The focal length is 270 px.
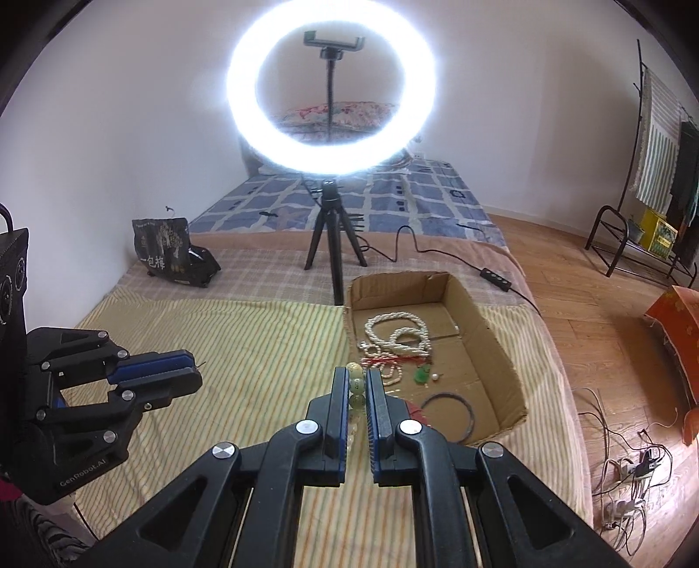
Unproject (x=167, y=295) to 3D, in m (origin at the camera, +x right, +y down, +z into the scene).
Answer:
(-0.390, -0.020, 0.470)

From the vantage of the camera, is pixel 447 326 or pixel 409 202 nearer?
pixel 447 326

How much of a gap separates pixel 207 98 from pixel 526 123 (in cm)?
169.9

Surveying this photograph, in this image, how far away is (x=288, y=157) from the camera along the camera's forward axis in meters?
0.32

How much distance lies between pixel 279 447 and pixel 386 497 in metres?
0.23

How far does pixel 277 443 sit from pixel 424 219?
0.75 m

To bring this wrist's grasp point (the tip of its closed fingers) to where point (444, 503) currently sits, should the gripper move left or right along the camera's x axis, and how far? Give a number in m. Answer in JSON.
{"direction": "right", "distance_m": 0.021}

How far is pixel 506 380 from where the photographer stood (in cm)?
27.3

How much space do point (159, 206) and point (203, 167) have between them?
272 millimetres

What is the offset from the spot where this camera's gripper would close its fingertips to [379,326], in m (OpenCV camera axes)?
(0.040, -0.004, 0.268)

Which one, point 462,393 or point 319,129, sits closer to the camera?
point 462,393

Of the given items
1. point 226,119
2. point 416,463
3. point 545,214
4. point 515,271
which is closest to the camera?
point 416,463

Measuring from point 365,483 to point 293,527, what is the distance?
0.789ft

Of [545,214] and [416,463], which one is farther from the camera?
[545,214]

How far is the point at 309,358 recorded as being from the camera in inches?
14.36

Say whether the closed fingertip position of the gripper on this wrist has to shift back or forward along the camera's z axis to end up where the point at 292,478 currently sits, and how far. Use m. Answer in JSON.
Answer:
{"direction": "back", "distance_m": 0.072}

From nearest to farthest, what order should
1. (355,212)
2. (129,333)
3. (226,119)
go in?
1. (129,333)
2. (355,212)
3. (226,119)

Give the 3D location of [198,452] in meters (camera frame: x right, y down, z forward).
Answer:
(-0.189, 0.182, 0.254)

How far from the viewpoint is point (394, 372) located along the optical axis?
34.3 centimetres

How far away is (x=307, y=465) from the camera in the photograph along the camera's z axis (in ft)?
0.22

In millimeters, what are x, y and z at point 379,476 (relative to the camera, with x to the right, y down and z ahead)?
(8, 50, 66)

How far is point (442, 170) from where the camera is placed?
121.6 centimetres

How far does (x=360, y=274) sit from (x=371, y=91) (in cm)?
129.7

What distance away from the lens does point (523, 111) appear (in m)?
1.05

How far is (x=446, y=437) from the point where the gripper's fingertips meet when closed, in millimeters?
212

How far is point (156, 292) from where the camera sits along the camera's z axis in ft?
1.56

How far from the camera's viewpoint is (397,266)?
0.53 m
